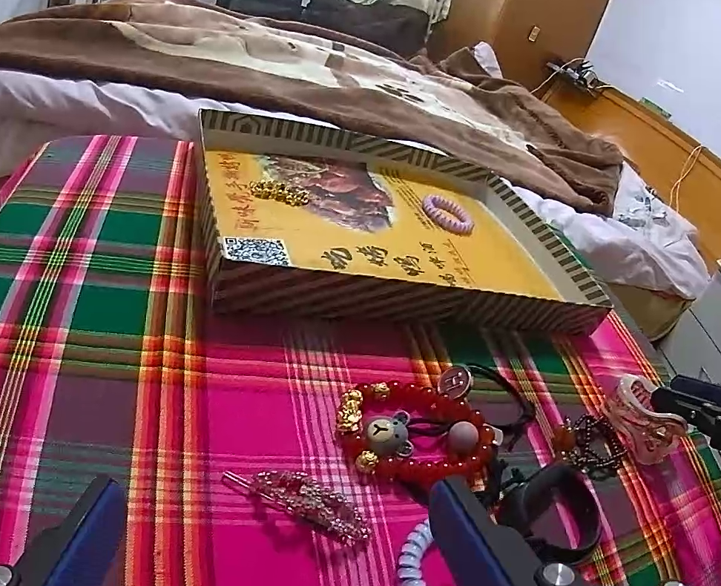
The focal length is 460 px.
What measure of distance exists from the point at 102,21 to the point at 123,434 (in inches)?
33.92

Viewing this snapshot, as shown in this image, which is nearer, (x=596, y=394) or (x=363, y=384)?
(x=363, y=384)

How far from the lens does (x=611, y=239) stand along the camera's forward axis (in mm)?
909

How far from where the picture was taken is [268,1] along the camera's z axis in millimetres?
2249

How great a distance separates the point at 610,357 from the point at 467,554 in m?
0.341

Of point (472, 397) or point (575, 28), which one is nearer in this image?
point (472, 397)

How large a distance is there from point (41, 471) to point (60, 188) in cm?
21.8

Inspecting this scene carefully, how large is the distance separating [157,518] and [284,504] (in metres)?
0.048

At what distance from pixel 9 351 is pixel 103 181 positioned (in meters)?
0.172

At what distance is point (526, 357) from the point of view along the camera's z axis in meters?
0.303

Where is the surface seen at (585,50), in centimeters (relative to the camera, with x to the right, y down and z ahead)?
(125.9, -132.8, 199.9)

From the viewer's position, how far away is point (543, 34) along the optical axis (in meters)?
1.941

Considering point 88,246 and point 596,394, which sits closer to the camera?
point 88,246

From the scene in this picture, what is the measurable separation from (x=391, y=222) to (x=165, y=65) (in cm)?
58.3

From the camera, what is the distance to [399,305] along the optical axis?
261mm

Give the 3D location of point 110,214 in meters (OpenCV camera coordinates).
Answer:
(-0.157, -0.055, 0.259)

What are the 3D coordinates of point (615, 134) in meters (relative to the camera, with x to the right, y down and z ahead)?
(1.149, -0.727, 1.716)

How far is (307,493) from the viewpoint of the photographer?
160mm

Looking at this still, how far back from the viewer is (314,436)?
0.190 m

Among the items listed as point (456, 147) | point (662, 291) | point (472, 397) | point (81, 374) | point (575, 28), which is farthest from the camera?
point (575, 28)

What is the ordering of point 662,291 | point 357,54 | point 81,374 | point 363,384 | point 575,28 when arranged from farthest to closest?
point 575,28 → point 357,54 → point 662,291 → point 363,384 → point 81,374

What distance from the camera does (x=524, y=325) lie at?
32.0 centimetres

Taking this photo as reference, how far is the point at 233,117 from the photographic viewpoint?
0.376m
